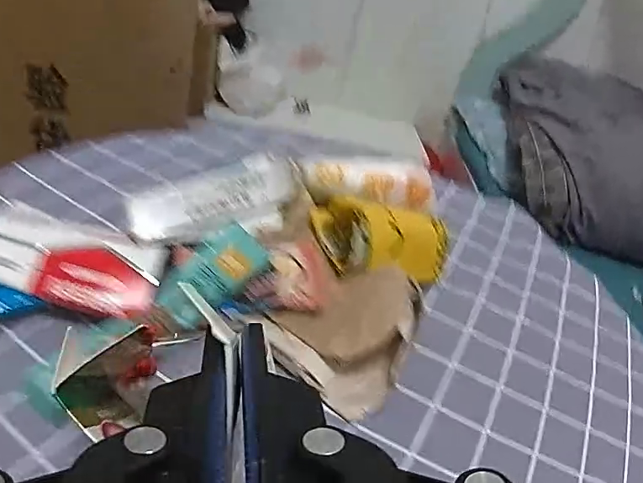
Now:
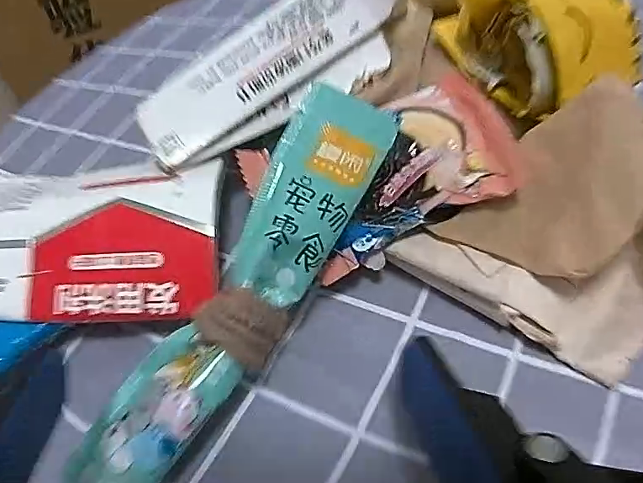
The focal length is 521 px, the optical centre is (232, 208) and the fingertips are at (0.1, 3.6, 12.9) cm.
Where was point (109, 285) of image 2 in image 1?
[85, 288]
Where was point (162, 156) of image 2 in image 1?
[137, 233]
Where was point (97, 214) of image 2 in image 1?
[88, 248]
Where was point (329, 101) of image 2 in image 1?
[236, 233]
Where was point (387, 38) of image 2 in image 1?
[281, 211]
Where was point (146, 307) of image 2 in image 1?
[104, 307]
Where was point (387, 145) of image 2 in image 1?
[258, 264]
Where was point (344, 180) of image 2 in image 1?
[231, 275]
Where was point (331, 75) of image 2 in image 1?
[243, 221]
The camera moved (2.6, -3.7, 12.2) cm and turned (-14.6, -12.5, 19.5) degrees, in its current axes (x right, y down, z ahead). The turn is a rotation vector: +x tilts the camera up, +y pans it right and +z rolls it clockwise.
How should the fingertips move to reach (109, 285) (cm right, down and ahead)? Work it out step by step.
Match in image 1: (85, 288)
Lens distortion: small
Without the rotation = (85, 288) rotated by (14.6, 12.5, -19.5) degrees = (213, 180)
Parallax in y = 180 − 285 = -105 px
Pixels from centre = 180 − 208 = -28 px
Depth = (focal length × move down − pixels from centre × move ahead) / parallax = (521 × (-3.7) − (-28) × 12.2) / (-105) = (-1927.7 − (-341.6)) / (-105) = -1586.1 / (-105) = 15.1 cm
Right of the camera ≈ -3.7 cm
Down from the camera ≈ 2.3 cm
Offset = (right, down, depth) − fingertips = (-3.7, 2.3, 15.1) − (0.1, 3.6, 12.9) = (-3.8, -1.3, 2.2) cm
If I closed now, would that point be between the fingertips? no
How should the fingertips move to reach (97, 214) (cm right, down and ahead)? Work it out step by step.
Match in image 1: (88, 248)
Lens distortion: small
Without the rotation = (88, 248) rotated by (14.6, 12.5, -19.5) degrees = (202, 143)
Parallax in x = 202 − 97 = 105 px
Pixels from centre = 202 − 232 = -30 px
Depth = (focal length × move right − pixels from centre × move ahead) / parallax = (521 × 2.6 − (-30) × 12.2) / 105 = (1354.6 − (-366)) / 105 = 1720.6 / 105 = 16.4 cm
Right of the camera ≈ -4.4 cm
Down from the camera ≈ 0.2 cm
Offset = (right, down, depth) − fingertips = (-4.4, 0.2, 16.4) − (0.1, 3.6, 12.9) = (-4.5, -3.4, 3.5) cm
If I closed now, would that point be between the fingertips? no
